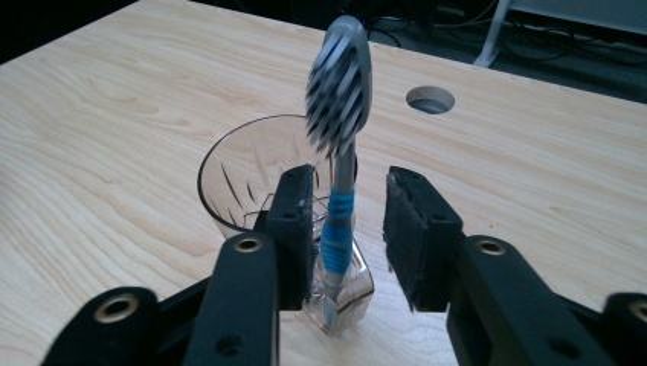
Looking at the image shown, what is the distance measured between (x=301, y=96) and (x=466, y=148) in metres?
0.18

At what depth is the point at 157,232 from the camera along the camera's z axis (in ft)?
0.86

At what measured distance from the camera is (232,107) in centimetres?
36.0

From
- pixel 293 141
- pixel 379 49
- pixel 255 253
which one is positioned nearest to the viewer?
pixel 255 253

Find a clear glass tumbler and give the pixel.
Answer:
(246,171)

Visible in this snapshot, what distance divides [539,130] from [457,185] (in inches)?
4.37

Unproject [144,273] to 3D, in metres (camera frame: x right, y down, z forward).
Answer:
(-0.130, 0.066, 0.239)

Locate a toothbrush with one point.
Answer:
[336,221]

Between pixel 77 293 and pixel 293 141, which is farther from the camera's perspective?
pixel 77 293

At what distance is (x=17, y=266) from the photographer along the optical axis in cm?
25.1

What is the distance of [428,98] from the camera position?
1.201 ft

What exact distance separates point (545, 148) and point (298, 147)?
23.2cm

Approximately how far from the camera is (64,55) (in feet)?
1.53

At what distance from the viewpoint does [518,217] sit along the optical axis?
24.9 cm

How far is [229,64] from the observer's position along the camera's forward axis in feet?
1.37

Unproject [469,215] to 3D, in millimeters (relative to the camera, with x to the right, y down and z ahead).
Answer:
(112, 25, 253)

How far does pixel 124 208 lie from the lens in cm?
27.9
